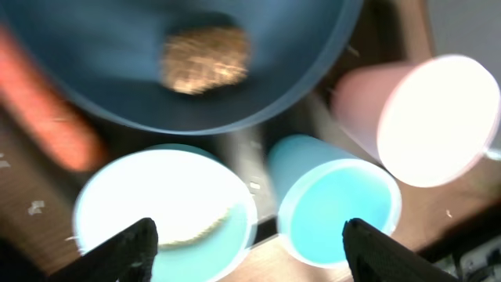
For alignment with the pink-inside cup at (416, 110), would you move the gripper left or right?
right
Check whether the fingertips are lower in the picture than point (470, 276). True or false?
false
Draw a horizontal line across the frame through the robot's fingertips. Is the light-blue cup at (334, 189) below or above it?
above
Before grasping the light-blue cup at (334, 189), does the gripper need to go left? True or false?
false
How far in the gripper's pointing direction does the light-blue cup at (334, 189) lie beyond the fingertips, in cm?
9.3
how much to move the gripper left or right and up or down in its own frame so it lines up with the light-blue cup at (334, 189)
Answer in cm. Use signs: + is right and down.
[6.6, 5.0]
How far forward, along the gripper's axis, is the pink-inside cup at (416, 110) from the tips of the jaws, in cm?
6.6
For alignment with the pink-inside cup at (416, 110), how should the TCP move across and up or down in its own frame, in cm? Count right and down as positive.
[9.4, -2.5]
